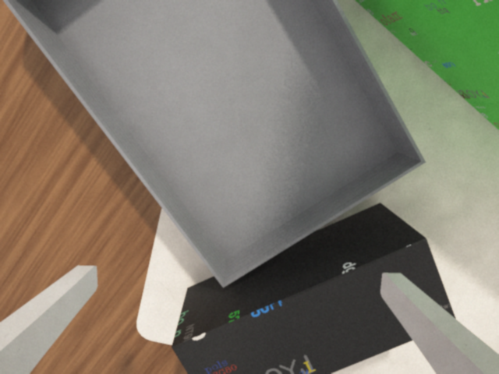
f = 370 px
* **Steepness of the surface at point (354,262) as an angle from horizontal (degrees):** 90°
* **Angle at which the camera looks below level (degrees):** 76°
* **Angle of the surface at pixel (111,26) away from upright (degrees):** 90°
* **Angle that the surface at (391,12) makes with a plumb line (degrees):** 0°
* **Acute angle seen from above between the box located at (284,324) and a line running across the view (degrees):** 25°
